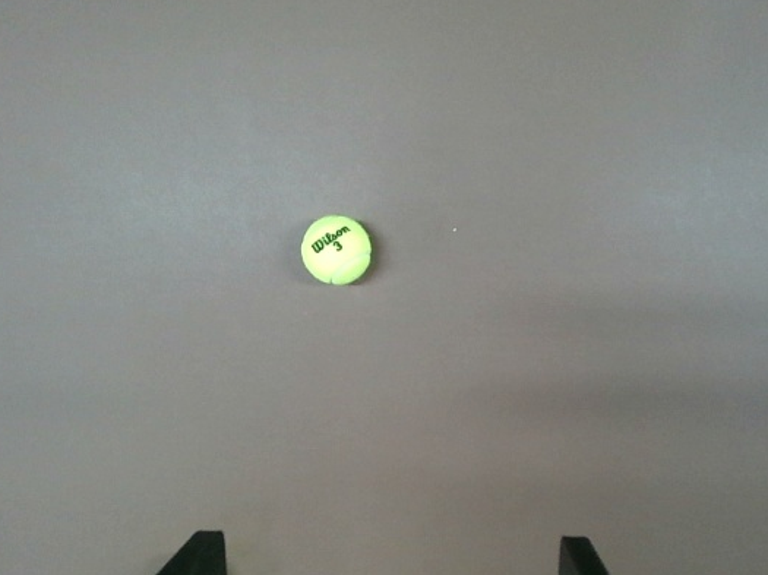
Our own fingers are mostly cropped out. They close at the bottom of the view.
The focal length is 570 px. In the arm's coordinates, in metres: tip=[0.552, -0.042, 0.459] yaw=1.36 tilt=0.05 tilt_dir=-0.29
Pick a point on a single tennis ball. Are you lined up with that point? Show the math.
Single tennis ball: at (338, 250)
Spot straight below the gripper: (421, 350)
Error right in the picture: about -0.077 m
Error up in the picture: about 0.106 m
Picture right, in the arm's axes = (cos(yaw), sin(yaw)) = (cos(1.36), sin(1.36)) = (0.209, 0.978)
Picture up, in the arm's axes = (-sin(yaw), cos(yaw)) = (-0.978, 0.209)
Move = error right * picture right + error up * picture up = -0.077 * (0.209, 0.978) + 0.106 * (-0.978, 0.209) = (-0.120, -0.053) m
Goal = tip + move = (0.552, -0.042) + (-0.120, -0.053) = (0.432, -0.095) m
Distance to move = sqrt((-0.120)^2 + (-0.053)^2) = 0.131 m
Lined up (within 0.02 m)? 0.131 >= 0.02, so no
